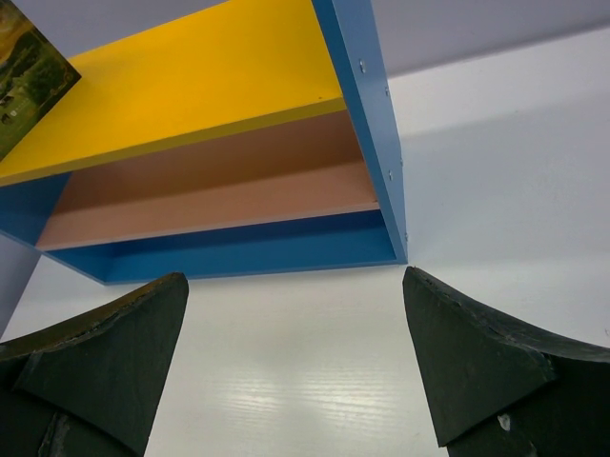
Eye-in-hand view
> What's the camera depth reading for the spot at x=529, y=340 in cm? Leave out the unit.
7.8
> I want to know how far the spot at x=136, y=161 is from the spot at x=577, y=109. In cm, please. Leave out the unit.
62.6
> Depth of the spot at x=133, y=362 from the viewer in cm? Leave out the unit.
10.4
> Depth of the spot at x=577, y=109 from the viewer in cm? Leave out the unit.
51.0
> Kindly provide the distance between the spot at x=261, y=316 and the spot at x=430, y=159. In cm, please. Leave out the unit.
32.9
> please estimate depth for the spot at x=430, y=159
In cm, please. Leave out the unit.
55.0
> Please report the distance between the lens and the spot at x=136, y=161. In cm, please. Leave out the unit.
55.3
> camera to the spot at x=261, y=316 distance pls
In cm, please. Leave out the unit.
50.7
